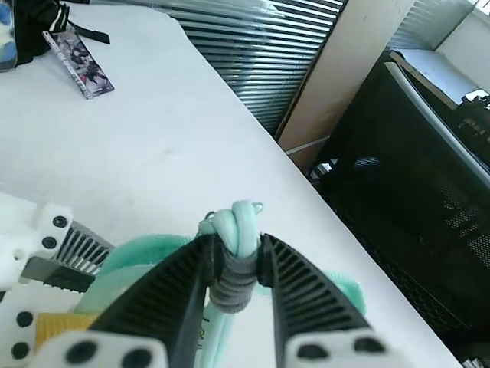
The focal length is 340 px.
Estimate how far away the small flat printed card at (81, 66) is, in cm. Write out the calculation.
Physical size ≈ 9.9 cm
Edges: (59, 33), (100, 94)
Apparent size = √((100 - 59)² + (94 - 33)²) = 73 px
Depth = focal length · physical size / apparent size = 340 · 9.9 / 73 = 46.1 cm
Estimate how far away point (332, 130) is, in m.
1.598
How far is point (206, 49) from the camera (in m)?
0.940
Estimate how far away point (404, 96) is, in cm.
51.2
